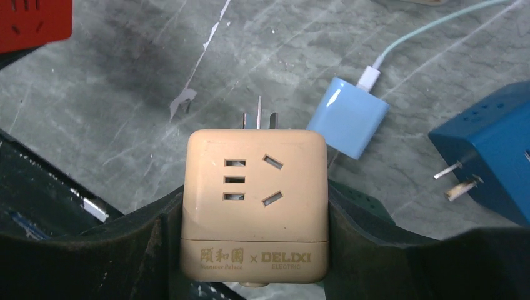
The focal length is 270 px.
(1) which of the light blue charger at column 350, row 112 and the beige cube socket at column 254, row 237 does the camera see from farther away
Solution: the light blue charger
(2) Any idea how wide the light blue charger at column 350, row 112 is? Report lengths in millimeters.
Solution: 41 millimeters
